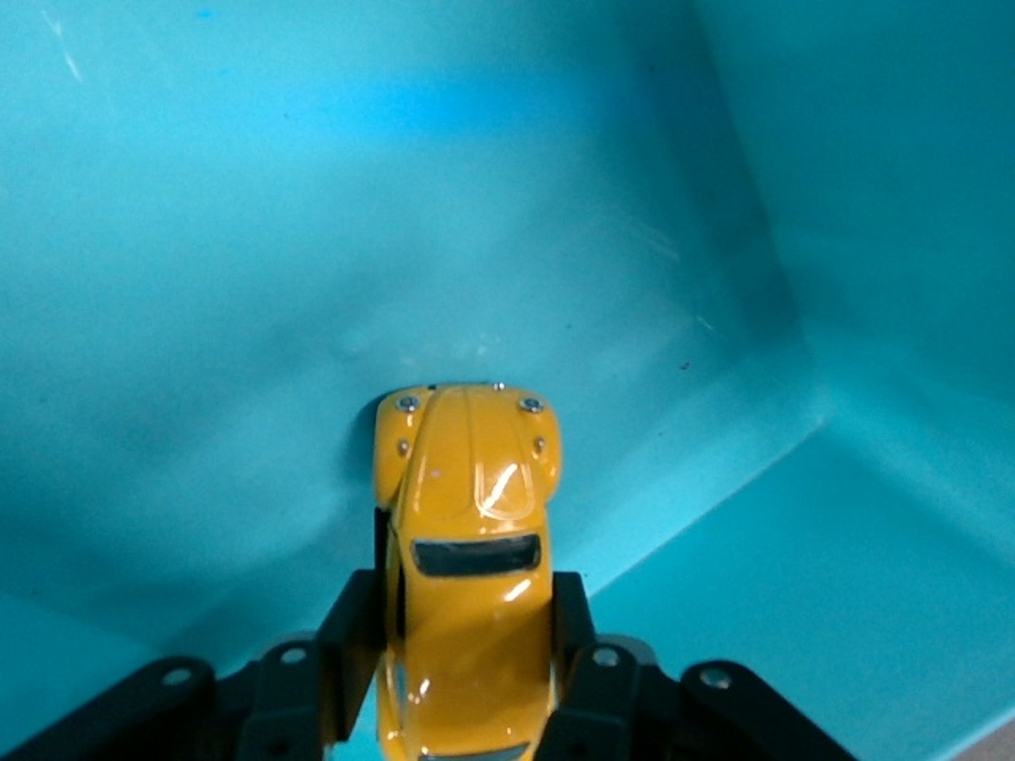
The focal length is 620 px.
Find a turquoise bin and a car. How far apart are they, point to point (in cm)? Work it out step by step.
Turquoise bin: pixel (717, 225), depth: about 17.5 cm
Car: pixel (467, 452), depth: about 14.7 cm
Difference in the image plane: about 9.3 cm
Depth difference = 17.5 - 14.7 = 2.8 cm
Distance = sqrt(difference in the image plane^2 + depth difference^2) = sqrt(9.3^2 + 2.8^2) = 9.7 cm
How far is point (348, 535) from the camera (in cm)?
18.8
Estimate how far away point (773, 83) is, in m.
0.138
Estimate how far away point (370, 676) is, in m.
0.145
